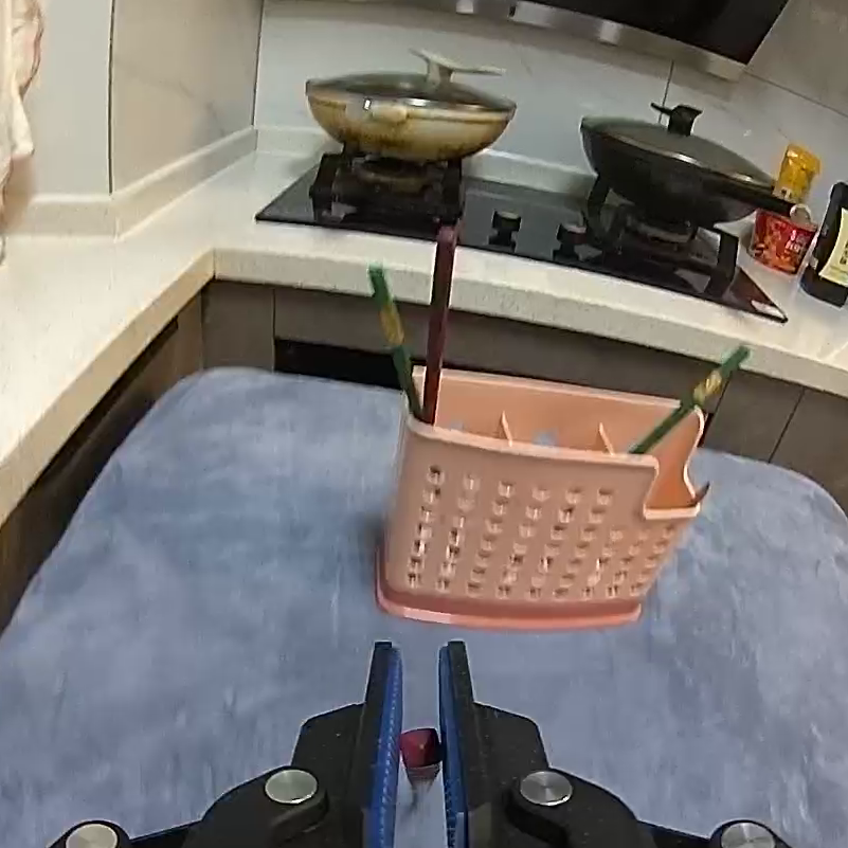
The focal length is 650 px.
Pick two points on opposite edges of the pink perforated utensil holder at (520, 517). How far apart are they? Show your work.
True size ≈ 15.9 cm
Edge pixels: (527, 629), (560, 384)
Size in pixels = √((560 − 527)² + (629 − 384)²) = 247 px
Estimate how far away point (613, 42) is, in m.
0.971
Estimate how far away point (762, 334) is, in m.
0.760
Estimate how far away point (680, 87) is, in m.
1.007
